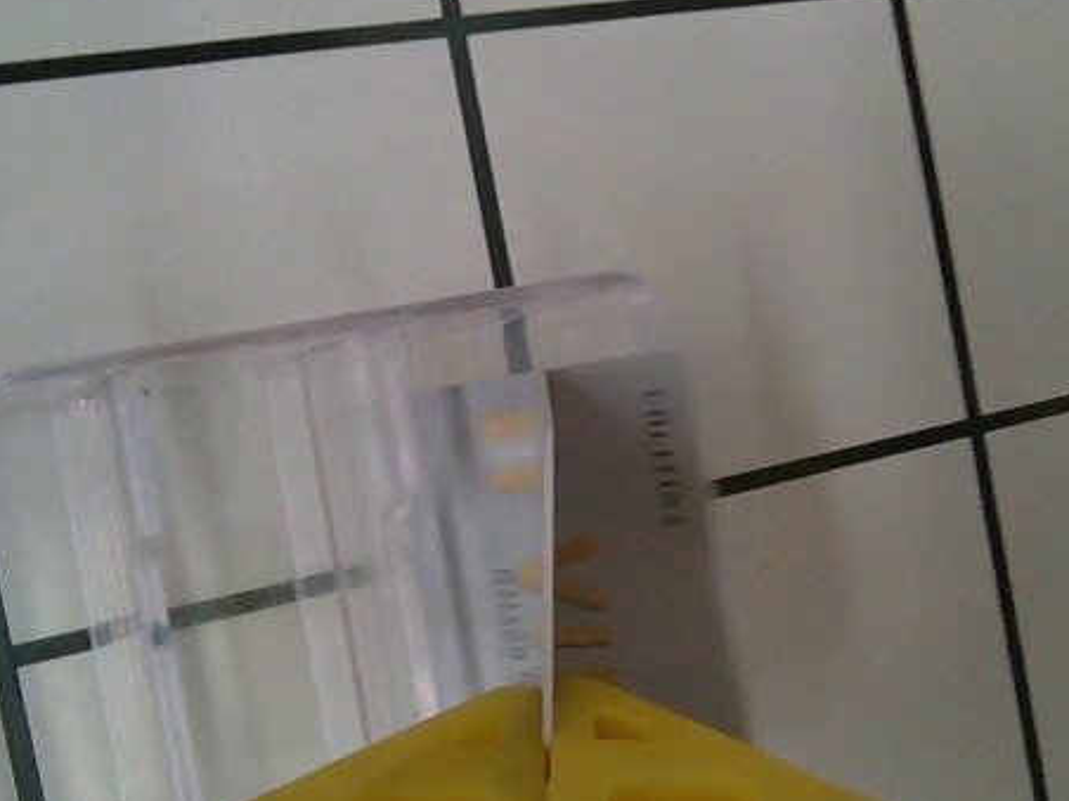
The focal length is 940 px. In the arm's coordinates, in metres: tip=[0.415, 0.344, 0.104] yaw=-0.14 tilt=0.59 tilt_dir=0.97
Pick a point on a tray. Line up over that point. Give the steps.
Tray: at (121, 523)
Going straight down, the gripper lands at: (410, 603)
Gap right in the picture ≈ -0.050 m
Gap up in the picture ≈ 0.016 m
Picture right, in the arm's axes = (cos(yaw), sin(yaw)) = (cos(-0.14), sin(-0.14)) = (0.990, -0.140)
Picture up, in the arm's axes = (-sin(yaw), cos(yaw)) = (0.140, 0.990)
Move = gap right × picture right + gap up × picture up = -0.050 × (0.990, -0.140) + 0.016 × (0.140, 0.990) = (-0.047, 0.023) m
Target = tip + move = (0.415, 0.344) + (-0.047, 0.023) = (0.368, 0.367) m
Distance to move = √((-0.047)² + 0.023²) = 0.052 m
Already lined up (within 0.02 m)? 0.052 ≥ 0.02, so no
